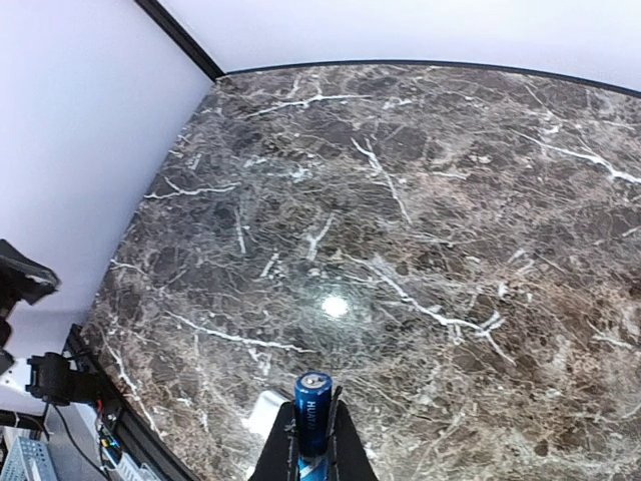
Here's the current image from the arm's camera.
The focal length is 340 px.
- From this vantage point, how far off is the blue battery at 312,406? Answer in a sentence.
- The camera is separated from the blue battery at 312,406 by 86 millimetres.
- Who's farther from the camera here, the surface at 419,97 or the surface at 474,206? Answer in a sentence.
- Of the surface at 419,97 and the surface at 474,206, the one sitting further away is the surface at 419,97.
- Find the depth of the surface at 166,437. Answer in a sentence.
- Seen from the camera, the surface at 166,437 lies at a depth of 425 millimetres.
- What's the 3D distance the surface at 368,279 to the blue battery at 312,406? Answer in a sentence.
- In the real scene, the surface at 368,279 and the blue battery at 312,406 are separated by 312 millimetres, point to point.
